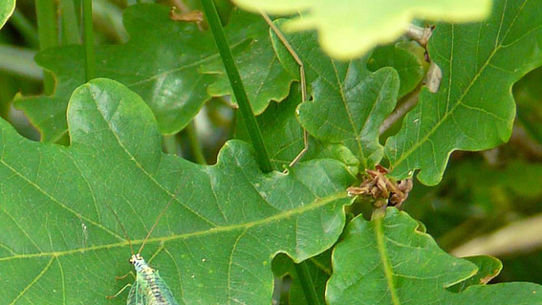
### What distance is there between the large green oak leaf at column 164, row 69 and the brown twig at column 301, row 77? Measure in cm. Digits only.
3.0

### Quick check: how far is the brown dried plant debris at column 382, row 188 from the spot at pixel column 331, row 76? Measure in cm. Digits only.
1.7

### What distance separates the brown twig at column 301, row 77 from the camera? Measure in cm. Digits only.
15.2

### Not the pixel distance, the real one: how far is the spot at pixel column 473, row 94 from the spot at pixel column 524, row 63? Measure in cm. Digits only.
0.8

